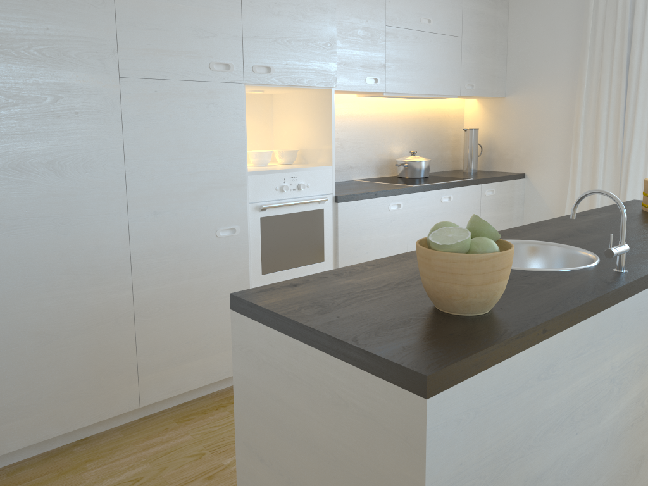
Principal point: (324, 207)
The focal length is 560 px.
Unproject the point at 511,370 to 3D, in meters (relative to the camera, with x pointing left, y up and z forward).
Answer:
(-0.36, -0.31, 1.06)

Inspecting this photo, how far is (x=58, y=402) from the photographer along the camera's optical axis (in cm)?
228

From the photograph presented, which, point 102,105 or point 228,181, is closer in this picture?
point 102,105

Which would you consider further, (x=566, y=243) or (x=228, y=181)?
(x=228, y=181)

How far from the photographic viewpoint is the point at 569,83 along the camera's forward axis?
411 centimetres

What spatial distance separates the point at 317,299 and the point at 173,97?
1.51 m

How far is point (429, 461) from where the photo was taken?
0.92 meters

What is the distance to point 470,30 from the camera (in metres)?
4.12

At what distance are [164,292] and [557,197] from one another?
3073 millimetres

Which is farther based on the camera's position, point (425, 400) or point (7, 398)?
point (7, 398)

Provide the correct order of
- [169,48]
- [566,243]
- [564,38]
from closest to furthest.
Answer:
1. [566,243]
2. [169,48]
3. [564,38]

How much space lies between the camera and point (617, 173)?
3.84 metres

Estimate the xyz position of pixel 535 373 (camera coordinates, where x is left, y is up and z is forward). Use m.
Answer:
(-0.42, -0.33, 1.12)

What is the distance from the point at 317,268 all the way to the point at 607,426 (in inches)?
75.1

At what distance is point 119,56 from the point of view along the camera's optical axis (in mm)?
2294

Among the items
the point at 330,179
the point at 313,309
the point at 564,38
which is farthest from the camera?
the point at 564,38

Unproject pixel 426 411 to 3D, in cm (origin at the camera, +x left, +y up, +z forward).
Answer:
(-17, -33, 90)

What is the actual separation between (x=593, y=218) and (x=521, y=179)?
2.16m

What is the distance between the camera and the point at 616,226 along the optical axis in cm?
214

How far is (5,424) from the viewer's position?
2.16 meters

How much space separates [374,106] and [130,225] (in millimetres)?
2246

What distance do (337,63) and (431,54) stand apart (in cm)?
88

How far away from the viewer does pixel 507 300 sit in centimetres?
127
